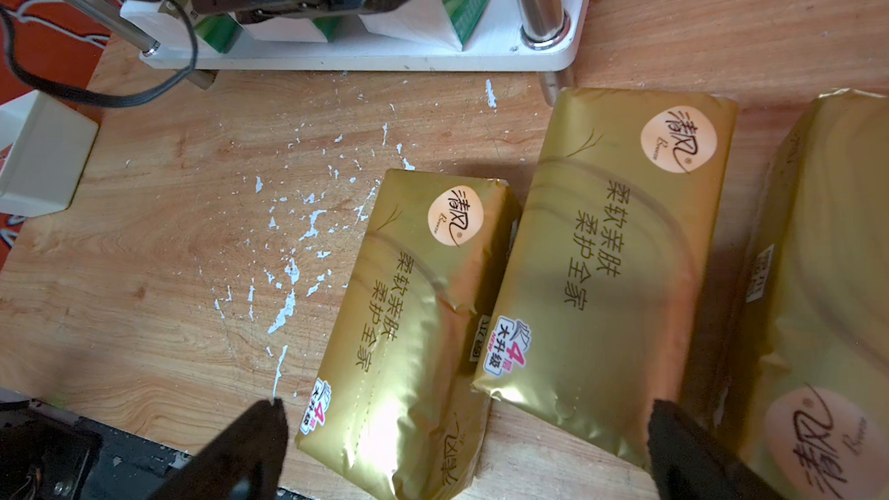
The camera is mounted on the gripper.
If a scanner swept across the photo starting from its right edge, which would it reach first, the gold tissue pack seen at x=862, y=412 or the outer gold pack seen at x=393, y=423? The gold tissue pack
Taking rightward in the camera view as positive, is the sideways position of the gold tissue pack seen at x=862, y=412 minus that of the gripper negative or positive? Positive
